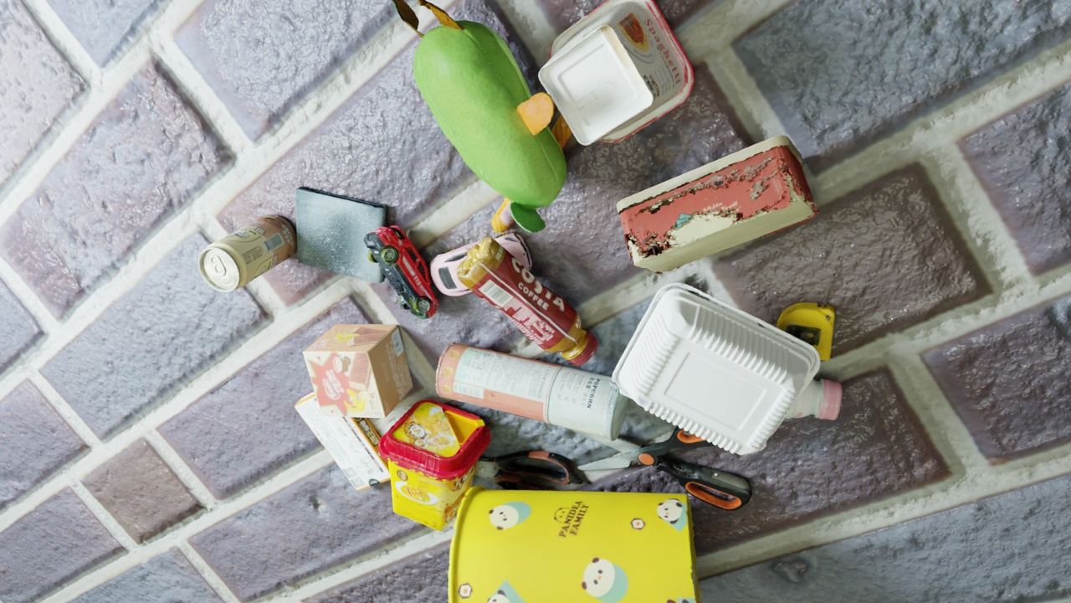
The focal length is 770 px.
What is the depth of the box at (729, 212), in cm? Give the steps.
Edges: (624, 239), (804, 174)
Physical size: about 17.9 cm
Size in pixels = sqrt((804 - 624)^2 + (239 - 174)^2) = 191 px
Depth = focal length * physical size / size in pixels = 770 * 17.9 / 191 = 72.2 cm
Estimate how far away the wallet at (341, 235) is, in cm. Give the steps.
Edges: (297, 188), (382, 281)
Physical size: about 15.0 cm
Size in pixels = sqrt((382 - 297)^2 + (281 - 188)^2) = 126 px
Depth = focal length * physical size / size in pixels = 770 * 15.0 / 126 = 91.7 cm
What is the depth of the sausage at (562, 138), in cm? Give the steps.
Edges: (568, 124), (497, 233)
Physical size: about 13.5 cm
Size in pixels = sqrt((568 - 497)^2 + (233 - 124)^2) = 130 px
Depth = focal length * physical size / size in pixels = 770 * 13.5 / 130 = 80.0 cm
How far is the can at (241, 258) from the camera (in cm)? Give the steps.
Edges: (202, 277), (295, 230)
Physical size: about 12.3 cm
Size in pixels = sqrt((295 - 202)^2 + (277 - 230)^2) = 104 px
Depth = focal length * physical size / size in pixels = 770 * 12.3 / 104 = 91.1 cm
